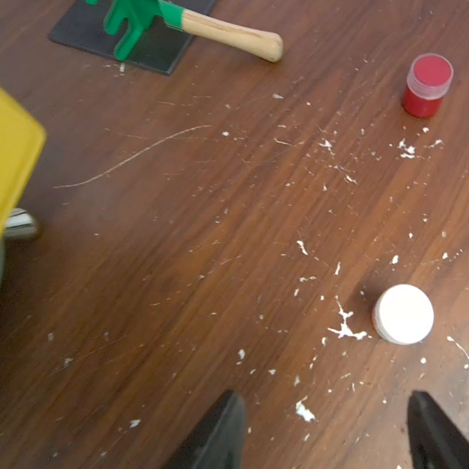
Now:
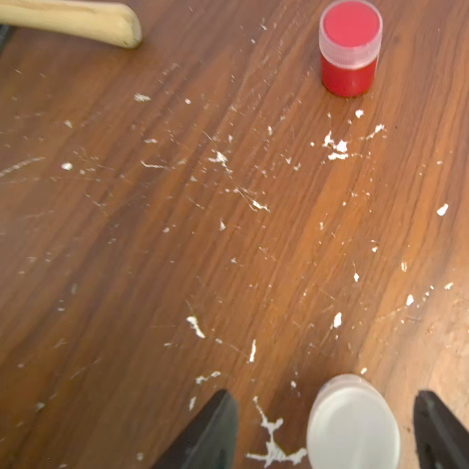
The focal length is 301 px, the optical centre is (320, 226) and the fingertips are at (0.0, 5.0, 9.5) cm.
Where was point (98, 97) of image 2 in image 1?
[249, 91]
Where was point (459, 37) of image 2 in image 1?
out of view
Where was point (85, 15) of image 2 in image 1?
[253, 38]
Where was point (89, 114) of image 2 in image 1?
[241, 102]
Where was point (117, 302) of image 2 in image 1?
[253, 223]
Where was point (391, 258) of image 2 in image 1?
[435, 227]
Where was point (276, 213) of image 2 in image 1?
[361, 186]
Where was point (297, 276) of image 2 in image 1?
[371, 228]
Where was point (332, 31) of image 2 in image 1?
[418, 73]
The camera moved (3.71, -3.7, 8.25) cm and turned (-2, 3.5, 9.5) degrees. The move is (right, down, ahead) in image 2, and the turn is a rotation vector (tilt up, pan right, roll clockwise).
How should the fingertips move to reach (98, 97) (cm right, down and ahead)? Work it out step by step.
Match in image 1: (249, 91)
Lens distortion: small
With the camera's turn undone = (249, 91) rotated by (2, -3.5, -9.5) degrees = (205, 91)
Disparity in x = 205 - 98 = 107 px
Pixels from centre = 205 - 320 = -115 px
Depth = (focal length * move right - pixels from centre * move ahead) / disparity = (301 * 3.71 - (-115) * 8.25) / 107 = (1116.71 - (-948.75)) / 107 = 2065.46 / 107 = 19.3 cm
Right of the camera: about -14.3 cm
Down from the camera: about -7.8 cm
From the fingertips = (right, down, depth) - fingertips = (-14.3, -7.8, 19.3) - (0.0, 5.0, 9.5) = (-14.3, -12.8, 9.8) cm
If I closed now, would that point be between the fingertips? no
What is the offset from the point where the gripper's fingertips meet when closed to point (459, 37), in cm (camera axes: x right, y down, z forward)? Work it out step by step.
Match in image 1: out of view, so can't triangulate
Estimated depth: about 20.2 cm
Right of the camera: about 9.4 cm
Down from the camera: about -11.9 cm
From the fingertips = (right, down, depth) - fingertips = (9.4, -11.9, 20.2) - (0.0, 5.0, 9.5) = (9.4, -16.9, 10.7) cm
If I closed now, would that point be between the fingertips? no
